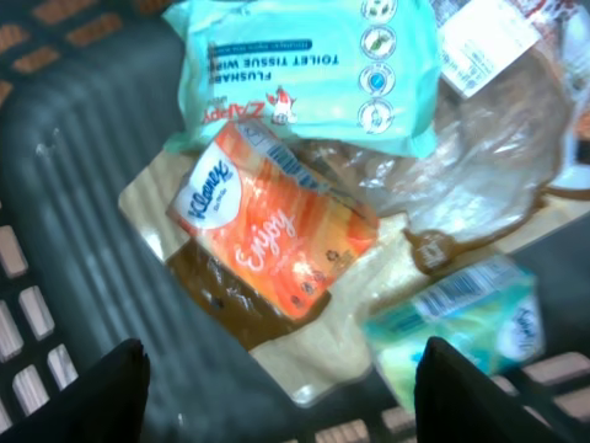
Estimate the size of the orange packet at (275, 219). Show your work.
True size ≈ 7.2 cm
Opposite edges: (200, 158), (340, 273)
Size in the image = √((340 - 200)² + (273 - 158)²) = 181 px
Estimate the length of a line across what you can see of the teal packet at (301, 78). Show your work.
True size ≈ 11.9 cm
Opposite edges: (181, 78), (438, 78)
Size in the image = 438 - 181 = 257 px
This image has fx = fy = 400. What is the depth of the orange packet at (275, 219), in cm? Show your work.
Distance = focal length · true size / size in the image = 400 · 7.2 / 181 = 15.9 cm
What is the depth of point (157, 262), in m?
0.226
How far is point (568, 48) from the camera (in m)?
0.174
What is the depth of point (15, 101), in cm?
20.9
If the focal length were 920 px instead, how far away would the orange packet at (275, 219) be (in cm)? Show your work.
Distance = focal length · true size / size in the image = 920 · 7.2 / 181 = 36.6 cm
